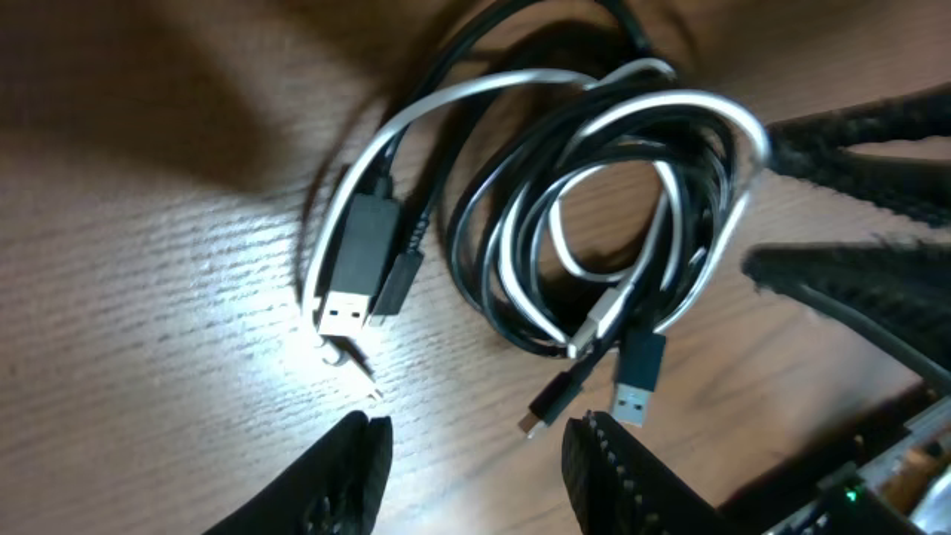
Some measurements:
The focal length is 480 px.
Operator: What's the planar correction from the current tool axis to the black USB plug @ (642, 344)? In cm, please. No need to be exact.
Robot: Move 6cm right and 3cm down.
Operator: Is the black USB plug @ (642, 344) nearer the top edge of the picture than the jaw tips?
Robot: Yes.
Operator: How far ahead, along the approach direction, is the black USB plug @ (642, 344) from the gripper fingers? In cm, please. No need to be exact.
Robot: Looks like 7cm.
